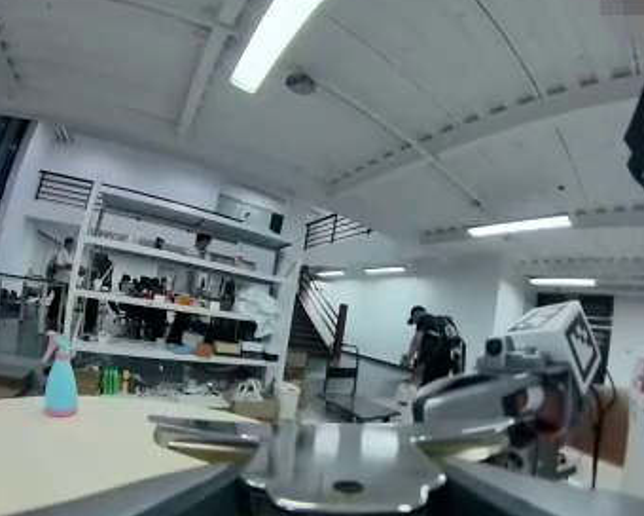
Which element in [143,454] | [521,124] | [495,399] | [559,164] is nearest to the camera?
[495,399]

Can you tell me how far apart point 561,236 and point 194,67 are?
4.158 m

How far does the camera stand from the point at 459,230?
3639 millimetres

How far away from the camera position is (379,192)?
3172mm

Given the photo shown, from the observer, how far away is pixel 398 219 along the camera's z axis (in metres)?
3.690

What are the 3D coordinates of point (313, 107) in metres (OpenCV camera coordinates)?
(-0.070, -1.223, 2.257)

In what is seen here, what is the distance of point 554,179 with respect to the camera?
222.3 centimetres

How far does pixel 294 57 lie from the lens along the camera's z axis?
181.7 centimetres

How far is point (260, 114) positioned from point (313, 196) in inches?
42.11

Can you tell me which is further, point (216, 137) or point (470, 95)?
point (216, 137)

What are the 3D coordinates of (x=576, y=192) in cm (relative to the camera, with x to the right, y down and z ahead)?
(244.5, -74.9, 226.1)

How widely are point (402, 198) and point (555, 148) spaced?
162.6cm

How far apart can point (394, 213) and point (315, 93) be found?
6.126 feet

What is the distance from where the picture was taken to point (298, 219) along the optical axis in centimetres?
296.5

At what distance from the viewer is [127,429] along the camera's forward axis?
502 mm

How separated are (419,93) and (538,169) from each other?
1.281 meters

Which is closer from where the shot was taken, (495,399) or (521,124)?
(495,399)

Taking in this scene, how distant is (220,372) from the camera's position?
2.420 m

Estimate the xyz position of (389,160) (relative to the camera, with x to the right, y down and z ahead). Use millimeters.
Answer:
(620, -927, 2653)

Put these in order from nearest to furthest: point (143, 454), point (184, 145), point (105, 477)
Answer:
1. point (105, 477)
2. point (143, 454)
3. point (184, 145)

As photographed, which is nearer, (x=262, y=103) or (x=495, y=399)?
(x=495, y=399)

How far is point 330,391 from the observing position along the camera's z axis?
298.1cm

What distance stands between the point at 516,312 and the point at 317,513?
495.7 centimetres
